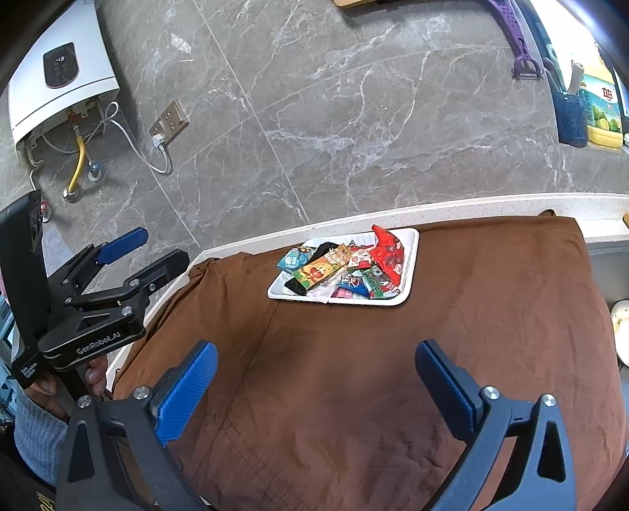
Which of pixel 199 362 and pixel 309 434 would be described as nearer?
pixel 199 362

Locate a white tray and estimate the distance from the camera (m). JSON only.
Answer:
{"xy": [411, 271], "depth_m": 0.369}

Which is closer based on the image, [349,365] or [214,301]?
[349,365]

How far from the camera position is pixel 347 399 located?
273mm

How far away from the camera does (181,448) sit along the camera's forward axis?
0.269m

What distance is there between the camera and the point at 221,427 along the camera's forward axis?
0.291 m

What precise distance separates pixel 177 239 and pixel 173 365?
17.26 inches

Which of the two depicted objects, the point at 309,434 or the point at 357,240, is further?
the point at 357,240

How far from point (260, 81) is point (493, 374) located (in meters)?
0.642

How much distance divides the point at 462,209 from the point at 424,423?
40.9 cm

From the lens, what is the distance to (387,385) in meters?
0.268

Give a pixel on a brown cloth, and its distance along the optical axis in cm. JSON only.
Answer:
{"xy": [393, 374], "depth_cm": 27.7}

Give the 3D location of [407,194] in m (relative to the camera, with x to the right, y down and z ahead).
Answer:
(0.203, -0.155, 0.456)

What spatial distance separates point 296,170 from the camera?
1.652 feet

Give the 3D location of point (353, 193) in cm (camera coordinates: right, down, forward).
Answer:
(9.4, -16.3, 49.9)

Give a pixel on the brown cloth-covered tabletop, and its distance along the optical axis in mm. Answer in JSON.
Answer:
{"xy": [354, 393], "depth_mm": 277}

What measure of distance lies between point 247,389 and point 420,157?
520 mm

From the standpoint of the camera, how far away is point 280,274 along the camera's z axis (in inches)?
20.83

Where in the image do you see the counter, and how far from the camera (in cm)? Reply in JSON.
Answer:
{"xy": [472, 206], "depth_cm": 40.2}

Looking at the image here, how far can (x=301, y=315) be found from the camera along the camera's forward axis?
436 millimetres

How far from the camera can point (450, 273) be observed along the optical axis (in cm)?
36.3
